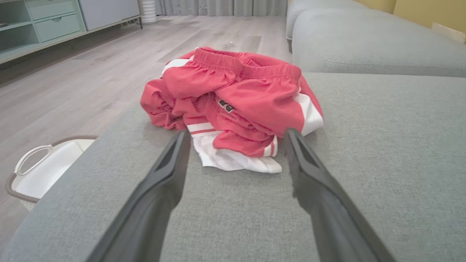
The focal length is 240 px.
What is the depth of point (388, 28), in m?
0.94
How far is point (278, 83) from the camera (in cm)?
28.0
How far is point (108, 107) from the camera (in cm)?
121.3
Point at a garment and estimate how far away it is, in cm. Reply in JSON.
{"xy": [232, 95], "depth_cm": 26.3}
